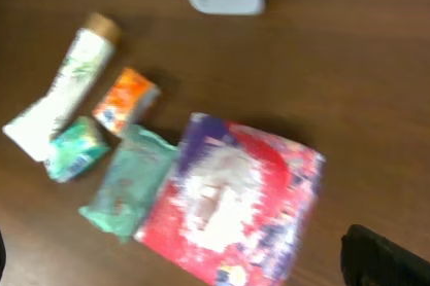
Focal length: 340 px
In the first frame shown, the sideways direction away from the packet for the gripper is right.
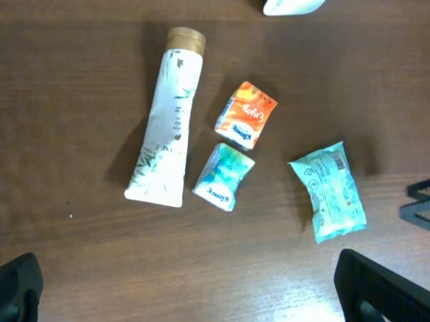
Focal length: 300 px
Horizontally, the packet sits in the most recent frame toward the right.
